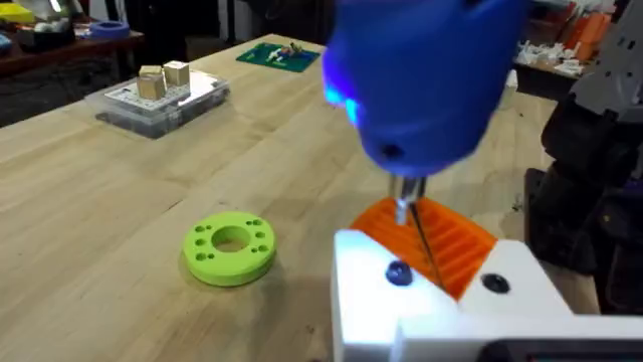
How far back from the lens is the green board seen at x=292, y=63, in m? Format: JSON -> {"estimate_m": 0.859}
Quick one: depth of the surface at x=322, y=322, in m? Format: JSON -> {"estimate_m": 0.320}
Find out if the surface at x=448, y=183 is farther than 0.7 metres from the camera
Format: JSON -> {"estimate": false}
delta depth the surface at x=26, y=59 vs the surface at x=213, y=341, in m? Format: JSON -> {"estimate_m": 0.716}
Estimate how far from the lens the surface at x=253, y=138 is. Use m. Format: JSON -> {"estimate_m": 0.568}
Depth estimate for the surface at x=88, y=279, please. Use m. Format: JSON -> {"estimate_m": 0.332}
What's the depth of the surface at x=119, y=46 in this frame, in m? Format: JSON -> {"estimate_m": 1.256}
